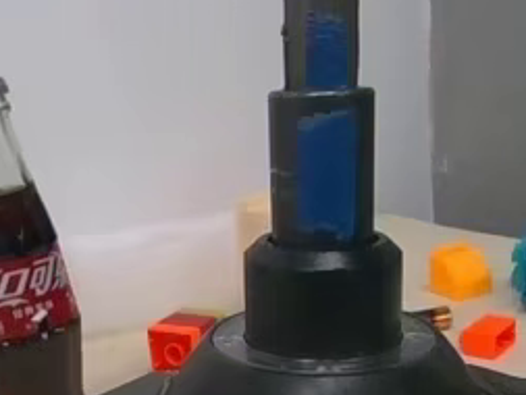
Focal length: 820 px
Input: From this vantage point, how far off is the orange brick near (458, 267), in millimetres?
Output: 558 millimetres.
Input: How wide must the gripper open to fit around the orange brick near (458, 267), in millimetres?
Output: 39 millimetres.
